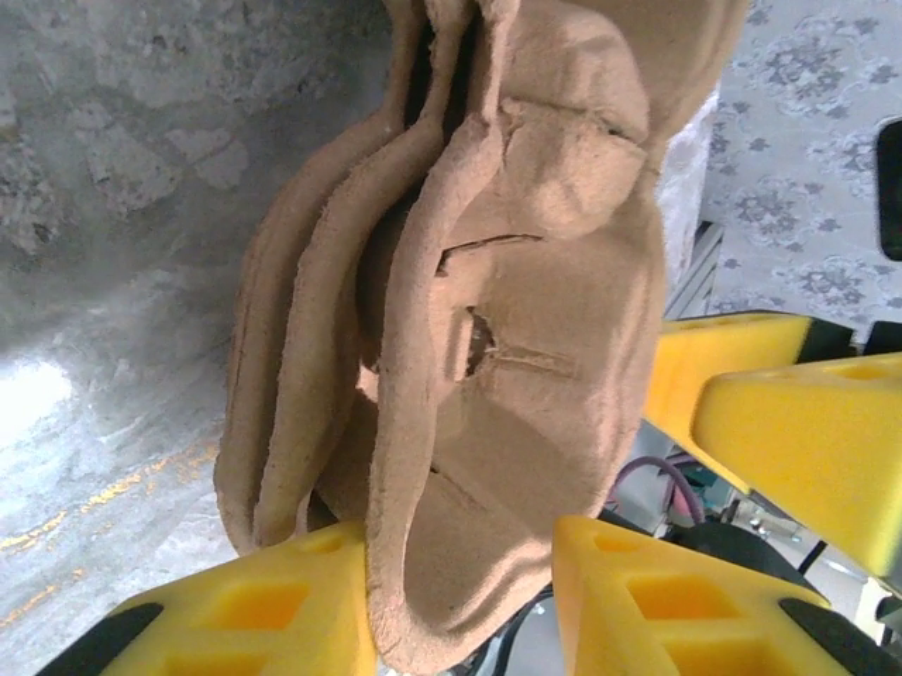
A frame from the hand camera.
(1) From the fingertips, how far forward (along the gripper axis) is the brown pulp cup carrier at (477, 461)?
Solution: 2.6 cm along the approach axis.
